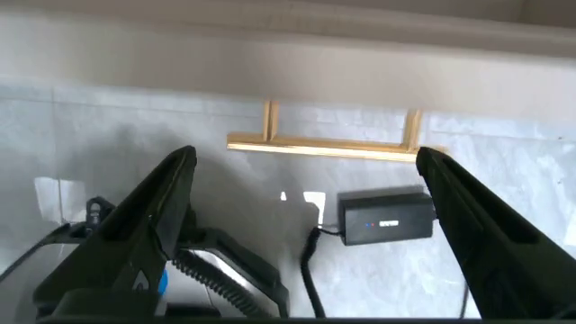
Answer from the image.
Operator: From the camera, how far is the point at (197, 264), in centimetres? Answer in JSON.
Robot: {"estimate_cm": 39.6}
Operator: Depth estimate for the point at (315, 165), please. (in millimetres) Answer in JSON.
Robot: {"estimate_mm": 633}
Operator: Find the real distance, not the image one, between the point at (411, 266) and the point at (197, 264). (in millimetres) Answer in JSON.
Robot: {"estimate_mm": 530}
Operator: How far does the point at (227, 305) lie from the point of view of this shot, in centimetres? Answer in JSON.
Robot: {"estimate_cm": 42.0}
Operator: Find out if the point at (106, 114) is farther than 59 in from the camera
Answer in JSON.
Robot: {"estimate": false}
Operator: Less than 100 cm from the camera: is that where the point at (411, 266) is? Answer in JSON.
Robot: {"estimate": true}
